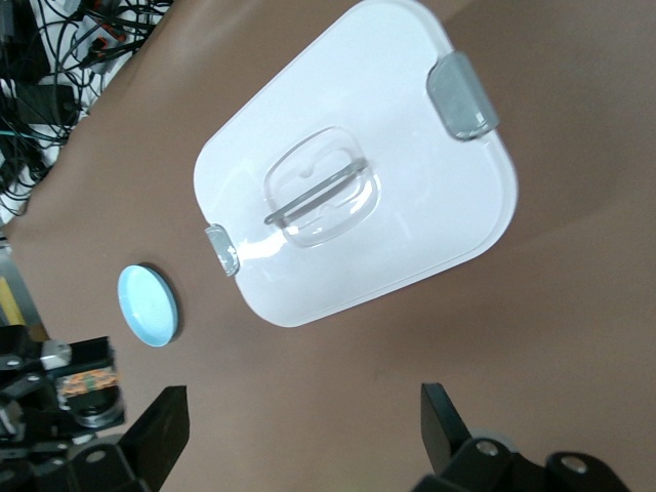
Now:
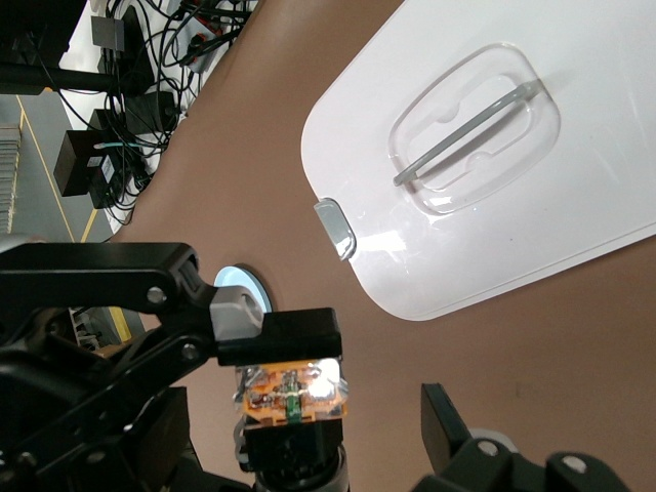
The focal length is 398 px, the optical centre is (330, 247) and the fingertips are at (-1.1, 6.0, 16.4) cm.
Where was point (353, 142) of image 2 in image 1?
[237, 181]
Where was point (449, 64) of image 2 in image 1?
[307, 133]
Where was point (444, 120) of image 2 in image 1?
[304, 175]
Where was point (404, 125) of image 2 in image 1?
[275, 174]
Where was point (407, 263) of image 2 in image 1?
[278, 283]
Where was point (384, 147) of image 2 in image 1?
[261, 188]
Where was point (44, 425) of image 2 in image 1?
out of view
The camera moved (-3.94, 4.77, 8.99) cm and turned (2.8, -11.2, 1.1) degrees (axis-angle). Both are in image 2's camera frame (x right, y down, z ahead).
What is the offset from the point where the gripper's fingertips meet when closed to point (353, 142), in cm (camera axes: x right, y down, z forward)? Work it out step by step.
Match in image 1: (237, 181)
Lens distortion: small
Corrected for the turn = (237, 181) rotated by (-2.8, 11.2, -1.1) degrees = (316, 203)
Disparity in y = 203 - 142 = 61 px
Pixels from centre = 203 - 247 = -44 px
Depth = (focal length * move down - pixels from centre * move ahead) / disparity = (398 * 4.77 - (-44) * 8.99) / 61 = (1898.46 - (-395.56)) / 61 = 2294.02 / 61 = 37.6 cm
Right of the camera = (x - centre x) * depth / focal length = (353 - 330) * 37.6 / 398 = 2.2 cm
Down from the camera = (y - centre y) * depth / focal length = (142 - 247) * 37.6 / 398 = -9.9 cm
From the fingertips = (right, down, depth) - fingertips = (2.2, -9.9, 37.6) - (-1.1, 6.0, 16.4) = (3.3, -15.9, 21.2) cm
Is that point where the fingertips would close? no
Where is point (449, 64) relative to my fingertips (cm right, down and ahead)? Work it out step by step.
Match in image 1: (307, 133)
Lens distortion: small
Corrected for the turn = (307, 133) rotated by (-2.8, 11.2, -1.1) degrees = (383, 153)
Disparity in y = 153 - 64 = 89 px
Pixels from centre = 153 - 247 = -94 px
Depth = (focal length * move down - pixels from centre * move ahead) / disparity = (398 * 4.77 - (-94) * 8.99) / 89 = (1898.46 - (-845.06)) / 89 = 2743.52 / 89 = 30.8 cm
Right of the camera ≈ 9.3 cm
Down from the camera ≈ -14.3 cm
From the fingertips = (right, down, depth) - fingertips = (9.3, -14.3, 30.8) - (-1.1, 6.0, 16.4) = (10.4, -20.3, 14.4) cm
Is that point where the fingertips would close? no
